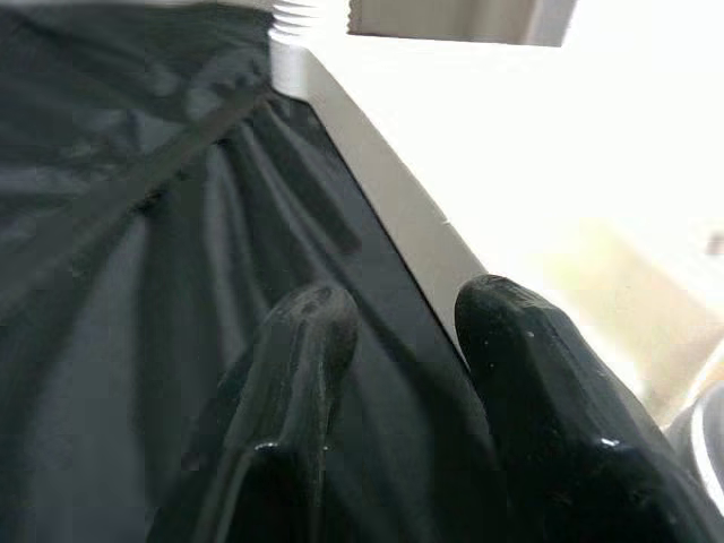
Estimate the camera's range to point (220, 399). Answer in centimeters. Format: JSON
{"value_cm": 6.4}

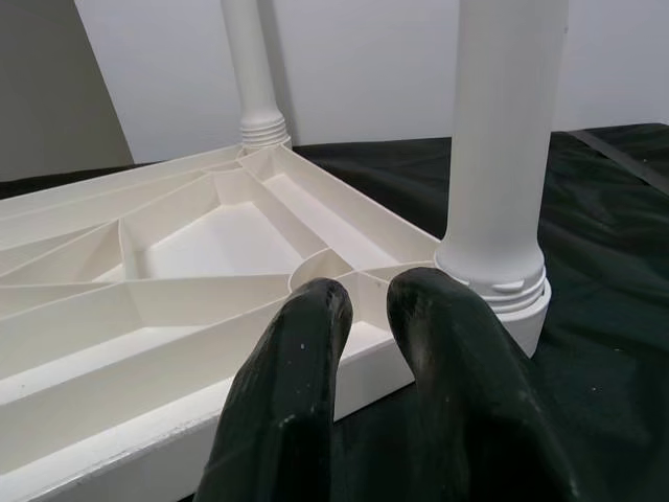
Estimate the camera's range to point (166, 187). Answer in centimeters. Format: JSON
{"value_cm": 35.3}

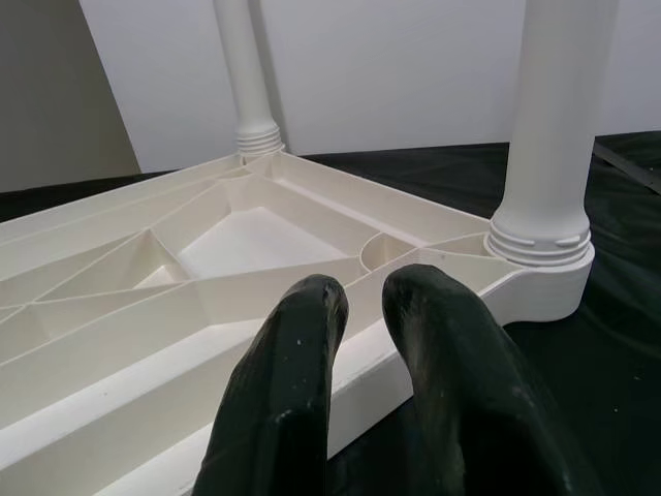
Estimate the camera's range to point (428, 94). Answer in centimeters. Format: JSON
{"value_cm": 46.8}

